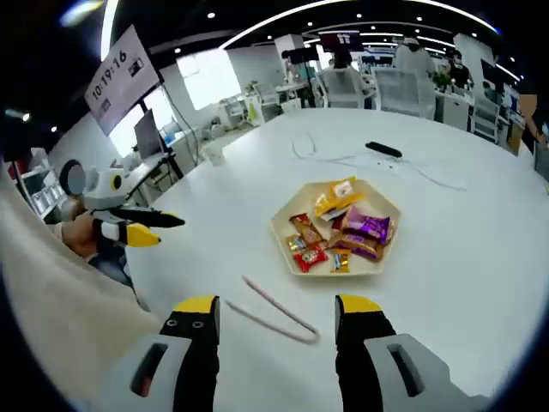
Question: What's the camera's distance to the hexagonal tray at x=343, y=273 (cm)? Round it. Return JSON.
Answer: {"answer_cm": 22}

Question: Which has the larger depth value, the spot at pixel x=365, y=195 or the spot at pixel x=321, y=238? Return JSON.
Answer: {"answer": "spot at pixel x=365, y=195"}

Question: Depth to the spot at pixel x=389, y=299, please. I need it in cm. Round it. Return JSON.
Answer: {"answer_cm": 19}

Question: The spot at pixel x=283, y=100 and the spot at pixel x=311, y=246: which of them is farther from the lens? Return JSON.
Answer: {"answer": "spot at pixel x=283, y=100"}

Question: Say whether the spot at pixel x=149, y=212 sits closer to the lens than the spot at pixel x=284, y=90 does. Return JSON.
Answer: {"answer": true}

